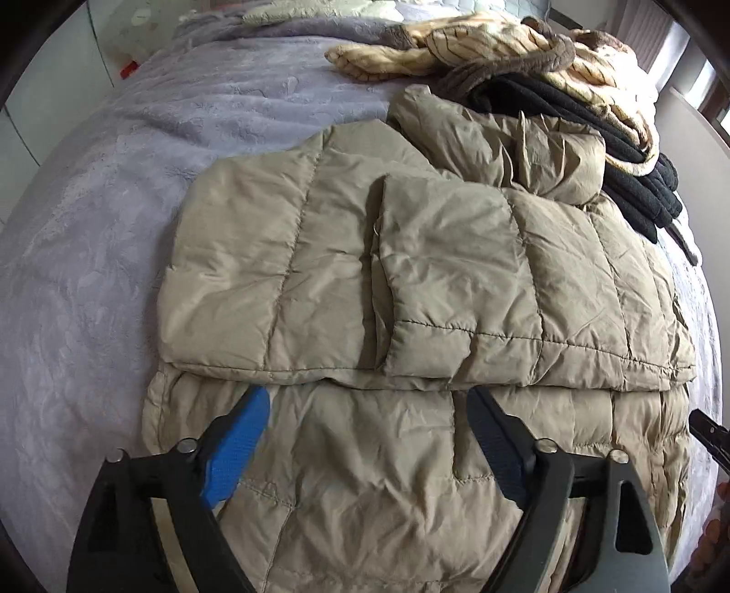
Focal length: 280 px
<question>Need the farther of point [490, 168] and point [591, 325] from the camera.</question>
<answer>point [490, 168]</answer>
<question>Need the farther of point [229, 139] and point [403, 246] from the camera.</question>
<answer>point [229, 139]</answer>
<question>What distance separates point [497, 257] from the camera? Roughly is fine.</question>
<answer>approximately 0.16 meters</answer>
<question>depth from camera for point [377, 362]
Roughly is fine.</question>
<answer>approximately 0.14 meters</answer>
